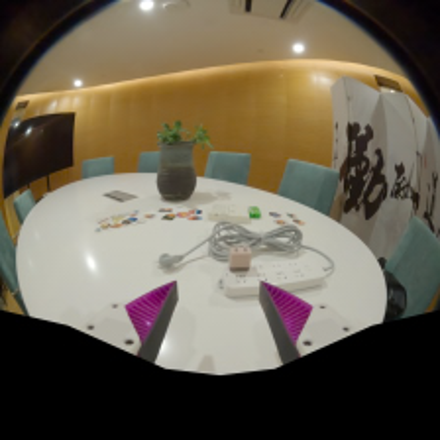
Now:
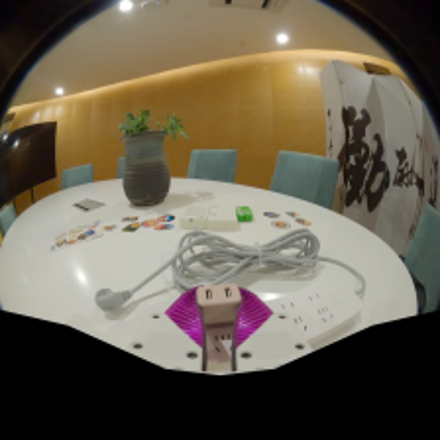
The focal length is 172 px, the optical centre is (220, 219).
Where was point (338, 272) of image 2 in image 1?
[316, 256]
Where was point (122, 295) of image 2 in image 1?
[178, 257]
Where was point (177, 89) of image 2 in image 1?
[196, 89]
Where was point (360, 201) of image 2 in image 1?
[358, 209]
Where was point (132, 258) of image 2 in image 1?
[176, 237]
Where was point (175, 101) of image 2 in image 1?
[194, 100]
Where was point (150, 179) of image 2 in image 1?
[181, 180]
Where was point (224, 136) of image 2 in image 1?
[239, 138]
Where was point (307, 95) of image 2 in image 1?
[319, 104]
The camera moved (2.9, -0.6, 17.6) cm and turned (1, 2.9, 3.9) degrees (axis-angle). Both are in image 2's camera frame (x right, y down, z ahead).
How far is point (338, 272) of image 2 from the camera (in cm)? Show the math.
Match in image 1: (316, 256)
Lens distortion: too large to triangulate
Depth by eye ≈ 26.3 cm
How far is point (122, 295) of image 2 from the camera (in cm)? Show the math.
Match in image 1: (178, 257)
Lens distortion: too large to triangulate
Depth by eye ≈ 19.1 cm
